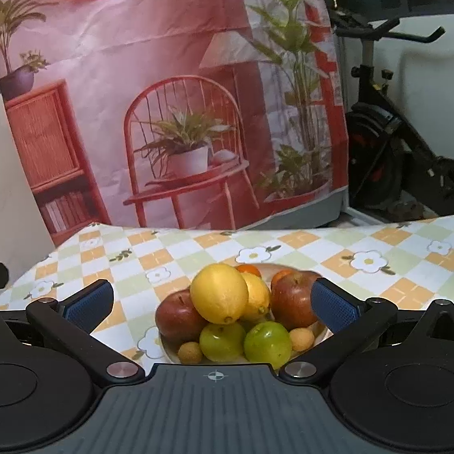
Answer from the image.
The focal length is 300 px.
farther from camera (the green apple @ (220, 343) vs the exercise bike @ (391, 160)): exercise bike
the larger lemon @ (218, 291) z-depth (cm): 27.0
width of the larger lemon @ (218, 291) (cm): 5.7
